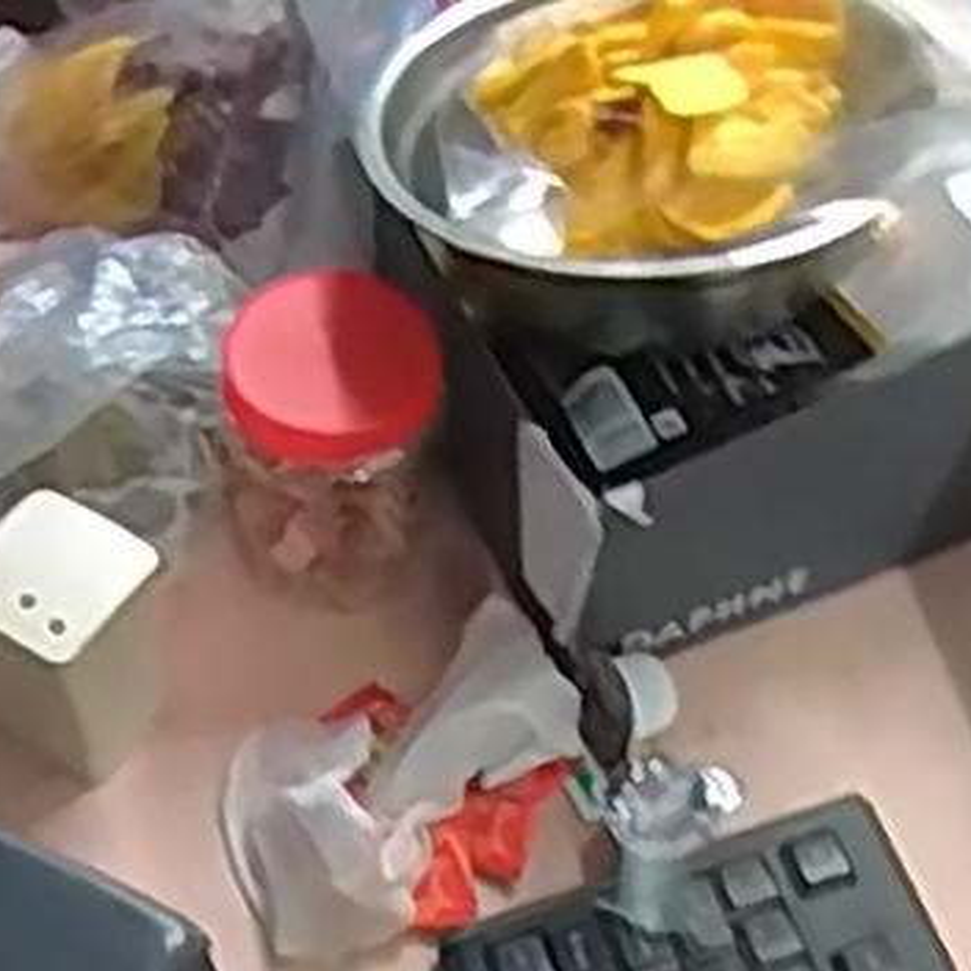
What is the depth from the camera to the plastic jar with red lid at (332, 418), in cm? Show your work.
Edges: (338, 268), (332, 610)
Actual size across the line of sight ≈ 11.7 cm
Size in the image = √((338 - 332)² + (610 - 268)²) = 342 px
Focal length ≈ 1880 px
Distance from the camera = focal length × actual size / size in the image = 1880 × 11.7 / 342 = 64.3 cm
